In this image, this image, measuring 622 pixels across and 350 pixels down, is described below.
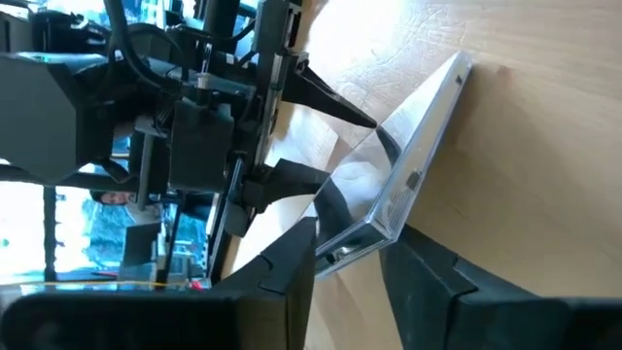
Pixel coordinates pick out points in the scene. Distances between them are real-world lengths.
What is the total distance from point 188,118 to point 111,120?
0.049m

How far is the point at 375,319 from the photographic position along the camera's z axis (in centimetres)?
22.9

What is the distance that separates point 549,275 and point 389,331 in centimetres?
11.2

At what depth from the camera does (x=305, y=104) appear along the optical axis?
0.737 ft

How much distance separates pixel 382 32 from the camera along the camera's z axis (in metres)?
0.256

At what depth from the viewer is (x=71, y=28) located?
0.677ft

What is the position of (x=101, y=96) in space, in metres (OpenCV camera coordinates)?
(-0.118, -0.045, 0.173)

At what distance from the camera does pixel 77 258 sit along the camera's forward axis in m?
3.017

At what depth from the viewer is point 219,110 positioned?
184 millimetres

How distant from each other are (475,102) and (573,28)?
5.2 cm

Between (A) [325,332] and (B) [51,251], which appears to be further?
(B) [51,251]

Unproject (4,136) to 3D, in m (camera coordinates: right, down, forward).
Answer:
(-0.165, -0.022, 0.166)

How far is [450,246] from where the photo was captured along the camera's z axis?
18.3 cm

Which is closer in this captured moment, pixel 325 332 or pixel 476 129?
pixel 476 129

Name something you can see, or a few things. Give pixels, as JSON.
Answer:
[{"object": "tilted jewel case", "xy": [413, 170]}]

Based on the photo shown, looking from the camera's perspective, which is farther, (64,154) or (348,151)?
(348,151)

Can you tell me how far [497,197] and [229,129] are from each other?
0.149m

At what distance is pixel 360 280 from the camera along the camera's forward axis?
249 millimetres
